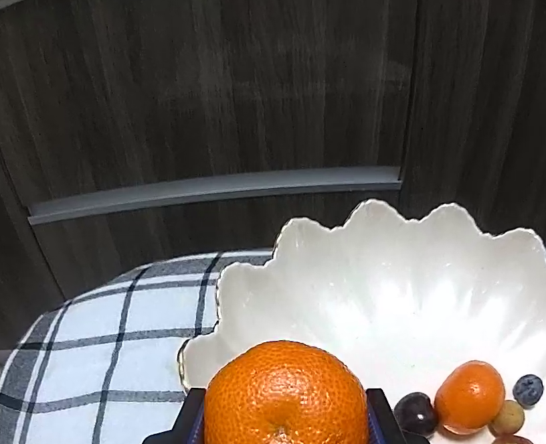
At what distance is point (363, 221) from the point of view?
0.954ft

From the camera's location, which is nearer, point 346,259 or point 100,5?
point 346,259

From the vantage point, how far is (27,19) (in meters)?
0.408

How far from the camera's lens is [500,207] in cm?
63.3

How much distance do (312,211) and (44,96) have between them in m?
0.418

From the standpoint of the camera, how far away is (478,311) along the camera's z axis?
27.1 cm

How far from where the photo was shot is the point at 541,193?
61.7 centimetres

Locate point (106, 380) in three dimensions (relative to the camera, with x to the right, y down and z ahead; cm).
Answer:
(-11.7, 10.5, 25.2)

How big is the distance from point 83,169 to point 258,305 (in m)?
0.417

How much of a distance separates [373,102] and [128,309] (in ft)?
1.313

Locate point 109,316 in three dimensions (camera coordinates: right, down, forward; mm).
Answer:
(-130, 71, 301)

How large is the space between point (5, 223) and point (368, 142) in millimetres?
577

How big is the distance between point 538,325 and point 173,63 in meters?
0.472

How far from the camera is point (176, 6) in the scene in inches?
17.04

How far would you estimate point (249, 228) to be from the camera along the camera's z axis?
0.620 metres

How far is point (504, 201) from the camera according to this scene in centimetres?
62.4

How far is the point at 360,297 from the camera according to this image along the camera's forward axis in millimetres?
283

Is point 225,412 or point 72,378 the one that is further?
point 72,378

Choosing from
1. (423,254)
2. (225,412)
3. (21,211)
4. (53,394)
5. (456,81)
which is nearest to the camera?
(225,412)

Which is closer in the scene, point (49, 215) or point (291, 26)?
point (291, 26)

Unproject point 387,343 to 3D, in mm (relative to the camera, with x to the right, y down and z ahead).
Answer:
(80, 82, 268)

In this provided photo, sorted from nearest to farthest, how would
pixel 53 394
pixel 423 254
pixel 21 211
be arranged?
pixel 53 394 < pixel 423 254 < pixel 21 211

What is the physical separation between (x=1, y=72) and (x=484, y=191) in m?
0.740
